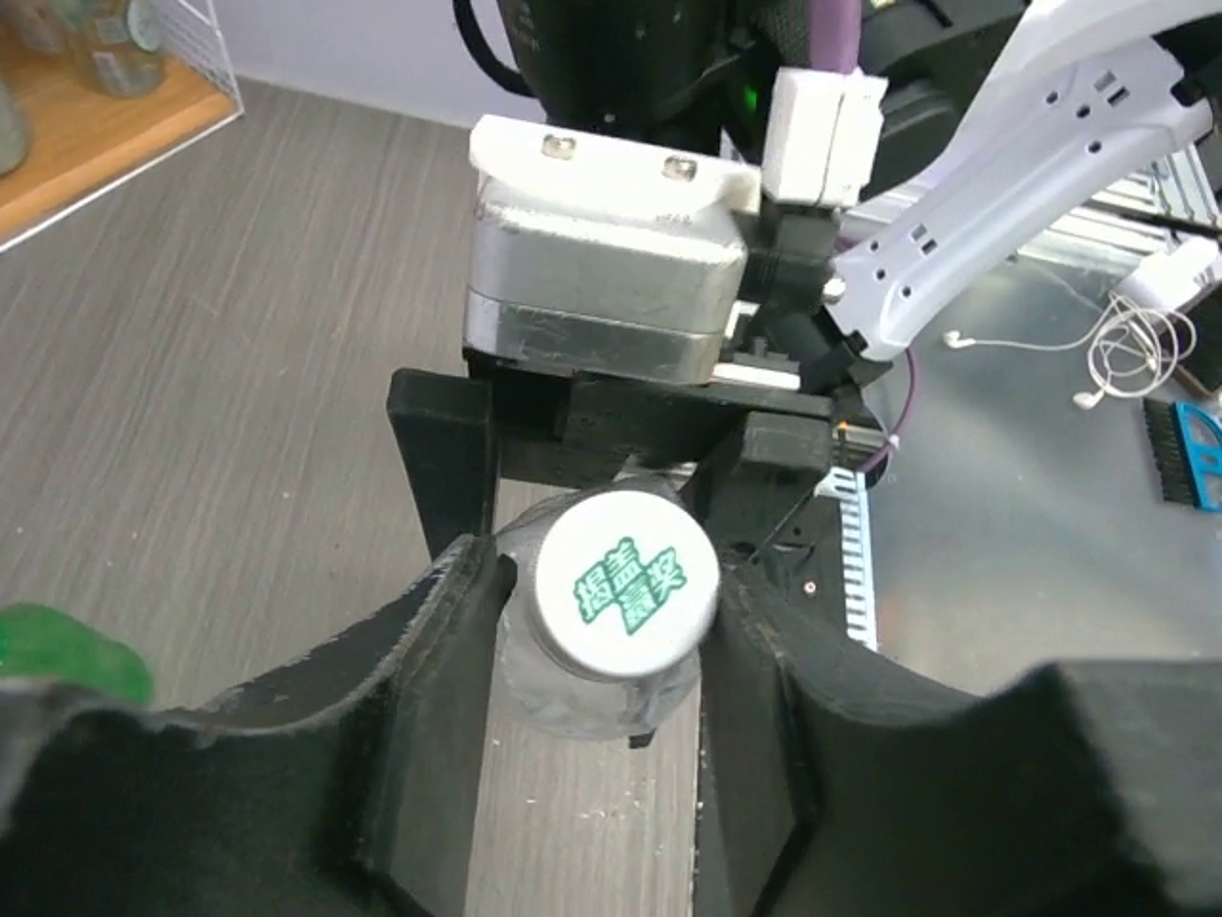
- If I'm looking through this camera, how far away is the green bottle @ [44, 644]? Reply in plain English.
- Looks like 32.4 cm.
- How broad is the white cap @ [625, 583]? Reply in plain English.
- Something like 2.9 cm.
